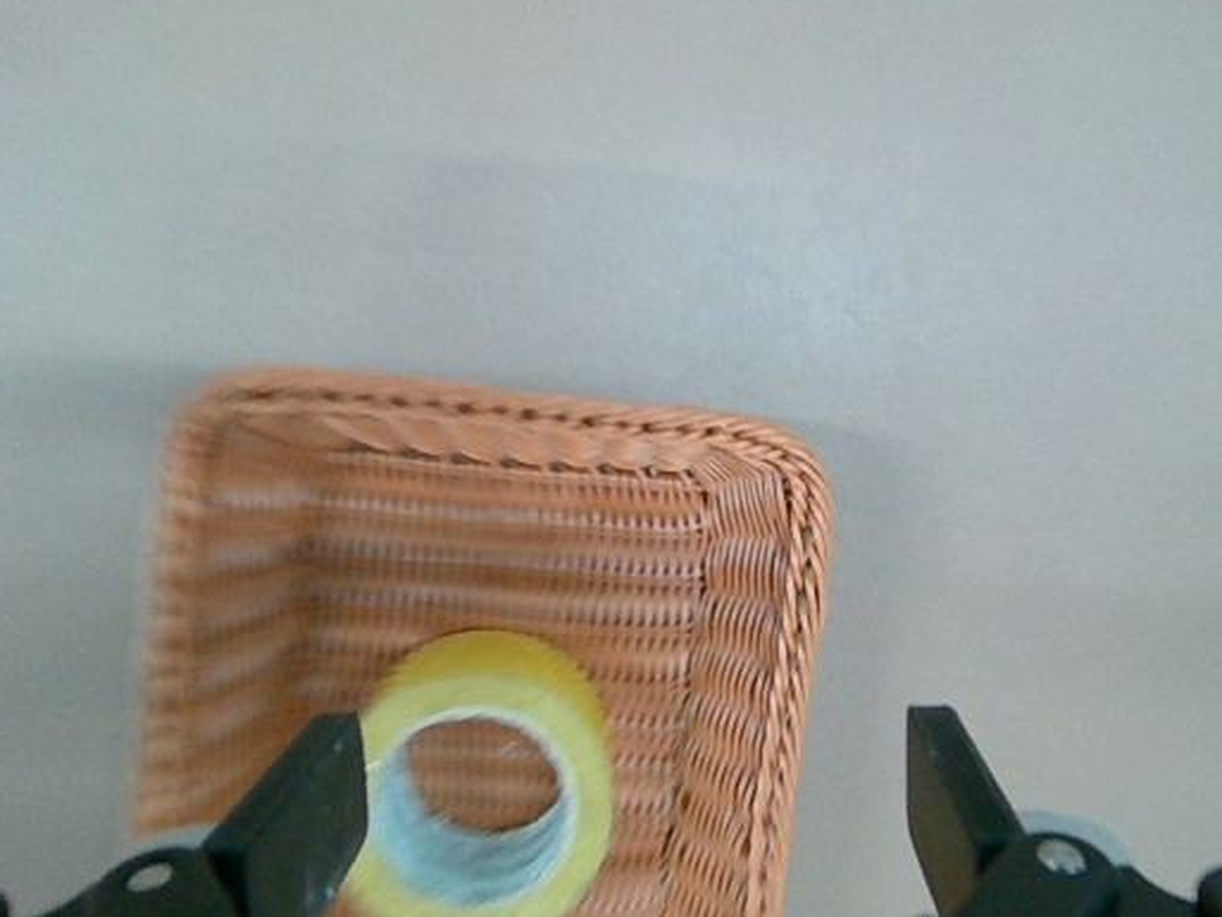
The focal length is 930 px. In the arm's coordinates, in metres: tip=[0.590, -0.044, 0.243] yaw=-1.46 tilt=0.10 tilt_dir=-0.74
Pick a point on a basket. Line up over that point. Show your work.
Basket: at (751, 601)
Where the gripper would land: (625, 501)
Gap right in the image ≈ 0.050 m
Gap up in the image ≈ -0.038 m
Image right, in the arm's axes = (cos(yaw), sin(yaw)) = (cos(-1.46), sin(-1.46)) = (0.111, -0.994)
Image up, in the arm's axes = (-sin(yaw), cos(yaw)) = (0.994, 0.111)
Move = gap right × image right + gap up × image up = 0.050 × (0.111, -0.994) + (-0.038) × (0.994, 0.111) = (-0.032, -0.054) m
New position = tip + move = (0.590, -0.044) + (-0.032, -0.054) = (0.558, -0.098) m
Distance to move = √((-0.032)² + (-0.054)²) = 0.063 m
Lined up before the move (within 0.02 m)? 0.063 ≥ 0.02, so no
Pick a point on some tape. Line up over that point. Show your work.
Tape: at (491, 670)
Where the gripper would land: (625, 501)
Gap right in the image ≈ -0.054 m
Gap up in the image ≈ -0.059 m
Image right, in the arm's axes = (cos(yaw), sin(yaw)) = (cos(-1.46), sin(-1.46)) = (0.111, -0.994)
Image up, in the arm's axes = (-sin(yaw), cos(yaw)) = (0.994, 0.111)
Move = gap right × image right + gap up × image up = -0.054 × (0.111, -0.994) + (-0.059) × (0.994, 0.111) = (-0.065, 0.047) m
New position = tip + move = (0.590, -0.044) + (-0.065, 0.047) = (0.525, 0.003) m
Distance to move = √((-0.065)² + 0.047²) = 0.080 m
Lined up before the move (within 0.02 m)? 0.080 ≥ 0.02, so no
